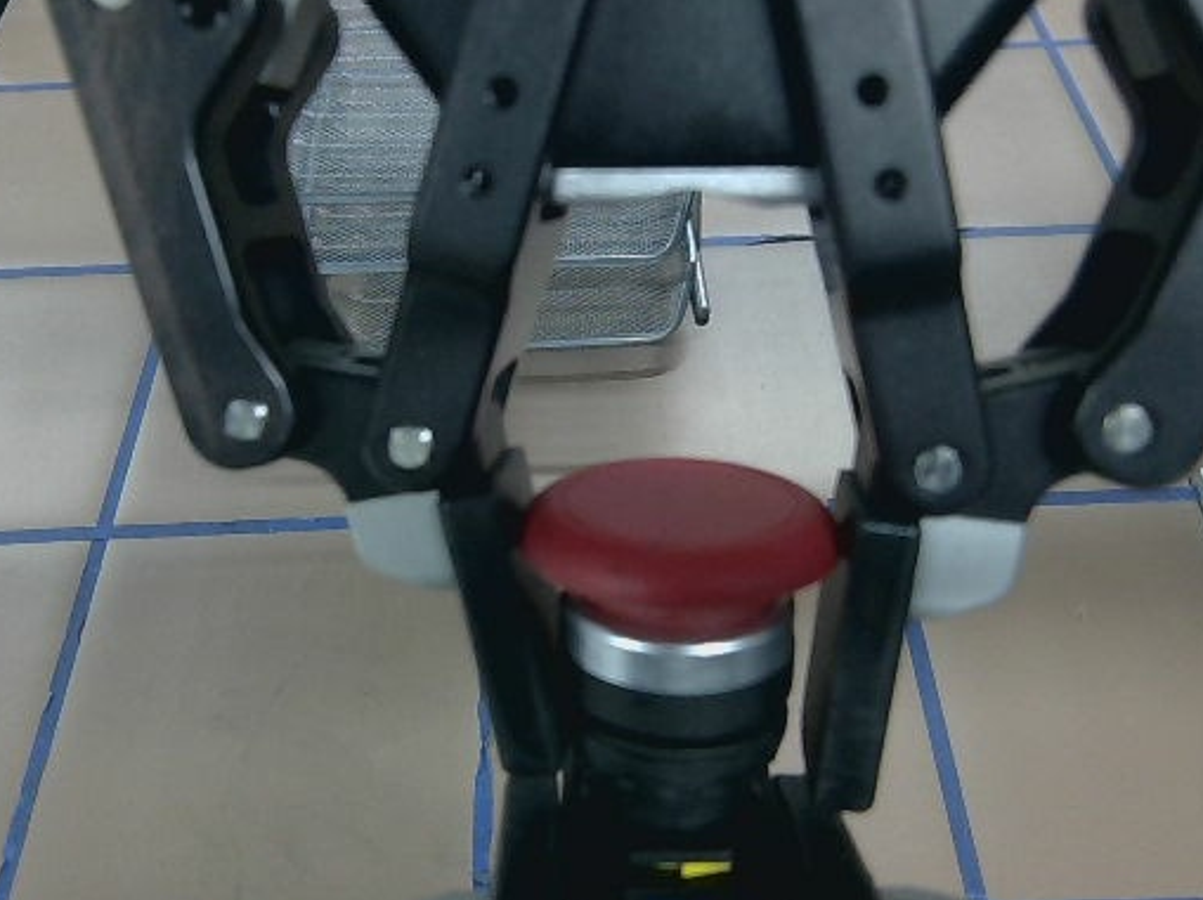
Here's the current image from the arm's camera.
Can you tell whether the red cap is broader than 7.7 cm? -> No
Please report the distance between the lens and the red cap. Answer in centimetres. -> The red cap sits about 12.3 cm away.
